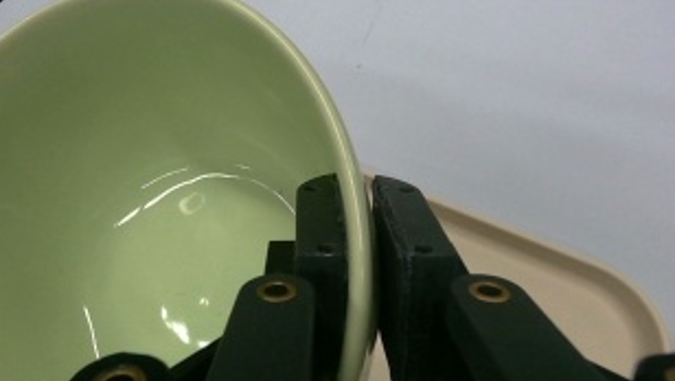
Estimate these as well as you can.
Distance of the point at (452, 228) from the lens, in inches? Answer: ~9.1 inches
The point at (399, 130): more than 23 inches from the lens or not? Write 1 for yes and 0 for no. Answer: 0
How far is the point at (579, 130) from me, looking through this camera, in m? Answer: ~0.248 meters
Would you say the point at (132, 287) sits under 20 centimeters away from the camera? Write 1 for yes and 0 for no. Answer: 1
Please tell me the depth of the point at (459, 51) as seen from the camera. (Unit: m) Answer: ~0.291 meters
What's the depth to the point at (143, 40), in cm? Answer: ~11.5 centimeters
